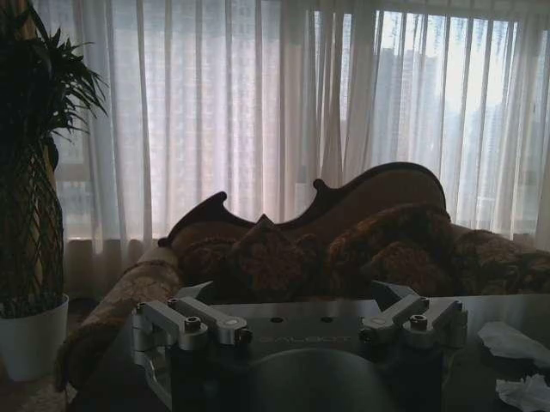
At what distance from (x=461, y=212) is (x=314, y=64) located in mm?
1695

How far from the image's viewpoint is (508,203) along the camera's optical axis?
9.469ft

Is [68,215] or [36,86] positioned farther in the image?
[68,215]

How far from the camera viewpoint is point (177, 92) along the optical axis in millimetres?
2350

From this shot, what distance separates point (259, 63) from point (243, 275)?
5.177 feet

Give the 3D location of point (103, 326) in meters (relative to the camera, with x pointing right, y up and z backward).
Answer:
(-0.513, -0.349, -1.001)

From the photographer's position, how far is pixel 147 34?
2.267m

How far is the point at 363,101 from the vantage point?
257.1 cm

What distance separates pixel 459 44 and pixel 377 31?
0.671 meters

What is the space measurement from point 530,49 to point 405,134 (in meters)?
1.241

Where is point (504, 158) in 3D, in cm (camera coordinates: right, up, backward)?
(190.5, 42.8, -281.4)

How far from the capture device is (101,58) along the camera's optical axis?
7.439ft

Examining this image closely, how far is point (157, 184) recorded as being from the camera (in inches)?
95.53

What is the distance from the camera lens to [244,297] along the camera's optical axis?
1.570 m

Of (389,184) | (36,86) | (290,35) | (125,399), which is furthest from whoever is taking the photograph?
(290,35)

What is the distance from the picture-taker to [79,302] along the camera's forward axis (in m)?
2.447

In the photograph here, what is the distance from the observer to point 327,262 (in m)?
1.735

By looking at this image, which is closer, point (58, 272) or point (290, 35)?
point (58, 272)

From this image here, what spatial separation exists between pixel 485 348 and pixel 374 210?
4.624 ft

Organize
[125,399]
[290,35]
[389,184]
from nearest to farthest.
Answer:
[125,399], [389,184], [290,35]

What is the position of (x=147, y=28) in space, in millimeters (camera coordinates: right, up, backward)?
(-865, 1215, -2262)

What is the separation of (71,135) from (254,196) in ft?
4.384
